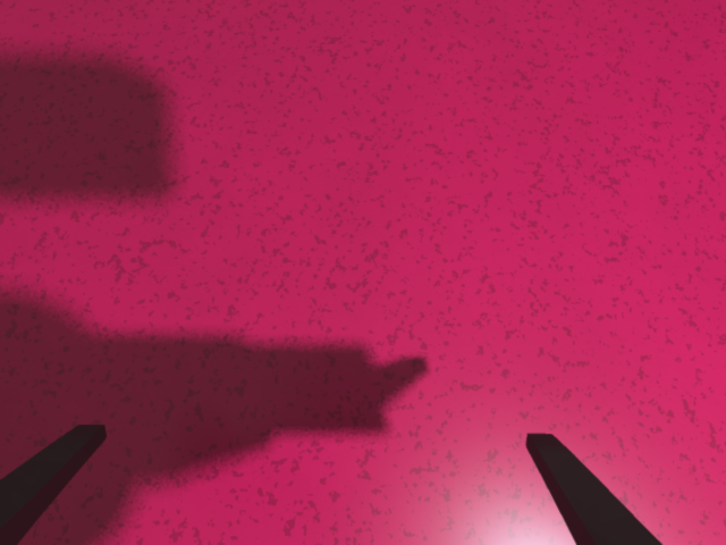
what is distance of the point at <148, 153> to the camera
16.7 cm
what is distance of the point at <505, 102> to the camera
18.2 cm
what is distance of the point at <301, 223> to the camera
16.1 cm
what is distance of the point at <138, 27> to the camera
18.5 cm
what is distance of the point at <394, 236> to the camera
16.1 cm
